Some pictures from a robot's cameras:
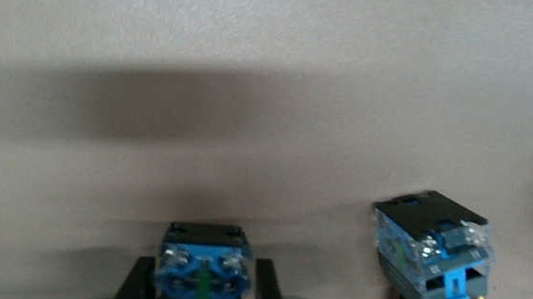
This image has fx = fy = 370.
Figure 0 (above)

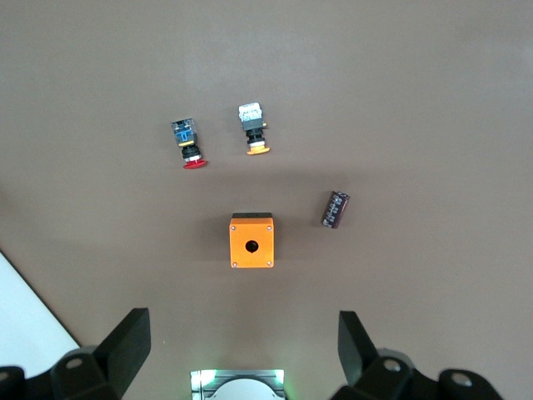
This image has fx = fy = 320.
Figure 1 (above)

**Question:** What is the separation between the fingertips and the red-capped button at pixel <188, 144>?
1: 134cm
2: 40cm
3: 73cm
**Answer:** 2

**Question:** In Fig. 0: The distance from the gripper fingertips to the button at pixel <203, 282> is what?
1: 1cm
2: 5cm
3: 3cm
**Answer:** 3

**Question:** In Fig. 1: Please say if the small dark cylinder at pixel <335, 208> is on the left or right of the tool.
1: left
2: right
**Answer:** 2

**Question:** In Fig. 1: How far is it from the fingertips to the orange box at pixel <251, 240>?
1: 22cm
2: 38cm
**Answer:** 2

